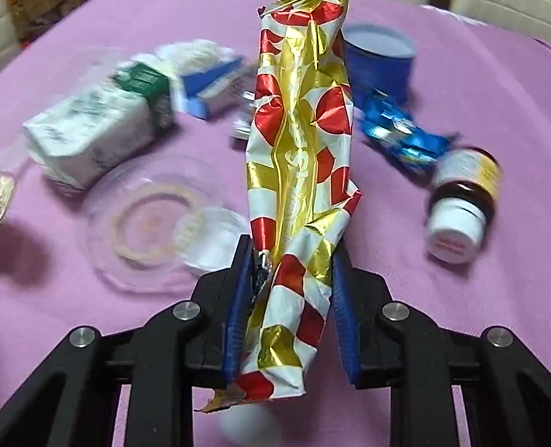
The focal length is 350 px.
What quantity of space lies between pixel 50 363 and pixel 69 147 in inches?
6.35

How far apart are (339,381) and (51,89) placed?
0.351 metres

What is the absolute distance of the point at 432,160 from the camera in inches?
8.21

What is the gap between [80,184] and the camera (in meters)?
0.199

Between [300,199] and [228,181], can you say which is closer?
[300,199]

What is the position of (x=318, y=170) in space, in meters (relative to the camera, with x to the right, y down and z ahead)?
(0.016, -0.020, 0.130)

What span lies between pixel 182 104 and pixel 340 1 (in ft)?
0.546

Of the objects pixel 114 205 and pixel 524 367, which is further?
pixel 114 205

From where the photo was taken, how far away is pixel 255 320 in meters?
0.102

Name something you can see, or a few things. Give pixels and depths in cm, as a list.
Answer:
- red-and-gold wrapper (301,142): 13.6 cm

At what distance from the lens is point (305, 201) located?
127mm

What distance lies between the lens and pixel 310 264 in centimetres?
11.0

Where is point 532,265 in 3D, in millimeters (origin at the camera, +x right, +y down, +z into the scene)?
(171, 36, 186)

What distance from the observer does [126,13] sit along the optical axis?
1.302 feet

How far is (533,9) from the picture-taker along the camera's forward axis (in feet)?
1.876

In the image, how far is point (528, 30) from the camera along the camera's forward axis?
0.616m

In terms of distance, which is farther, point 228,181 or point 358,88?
point 358,88
